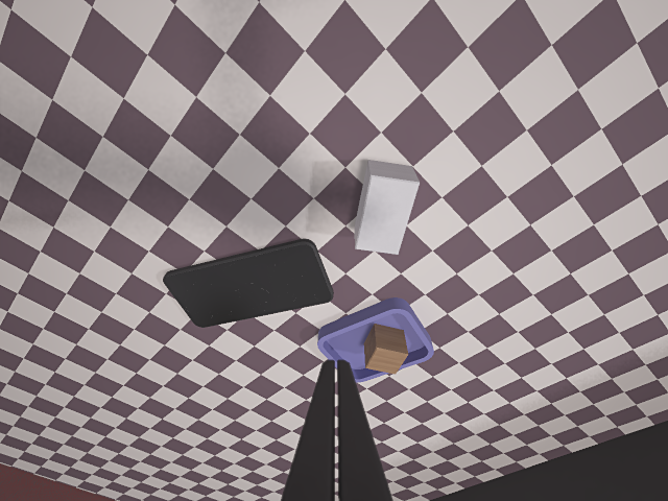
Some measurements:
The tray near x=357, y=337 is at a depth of 35.5 centimetres.
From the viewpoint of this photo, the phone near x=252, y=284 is 31.1 centimetres away.
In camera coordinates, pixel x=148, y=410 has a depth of 45.2 centimetres.
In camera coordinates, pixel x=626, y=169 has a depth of 24.8 centimetres.
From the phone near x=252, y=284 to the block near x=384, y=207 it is 14.9 centimetres.
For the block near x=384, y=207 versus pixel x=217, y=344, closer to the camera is the block near x=384, y=207.
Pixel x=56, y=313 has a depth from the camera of 35.2 centimetres.
